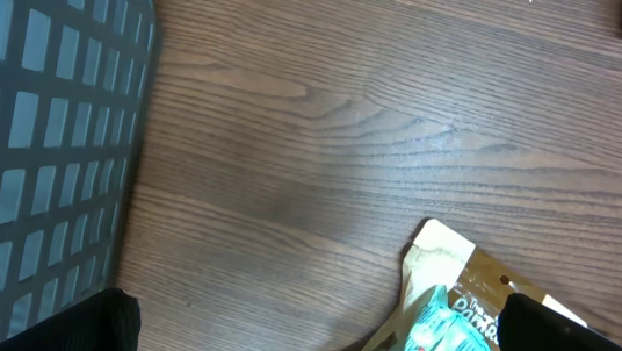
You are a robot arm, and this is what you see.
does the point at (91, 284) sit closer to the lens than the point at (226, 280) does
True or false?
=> True
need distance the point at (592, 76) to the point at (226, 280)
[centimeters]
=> Looks like 36.3 cm.
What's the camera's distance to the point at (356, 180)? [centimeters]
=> Looks like 33.0 cm.
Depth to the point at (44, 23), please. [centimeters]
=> Estimated at 17.6 cm.
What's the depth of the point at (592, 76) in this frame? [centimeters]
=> Its depth is about 31.2 cm.
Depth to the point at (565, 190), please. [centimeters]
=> About 32.0 cm.
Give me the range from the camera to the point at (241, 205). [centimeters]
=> 33.7 cm from the camera.
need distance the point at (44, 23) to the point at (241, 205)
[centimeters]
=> It's about 19.8 cm.
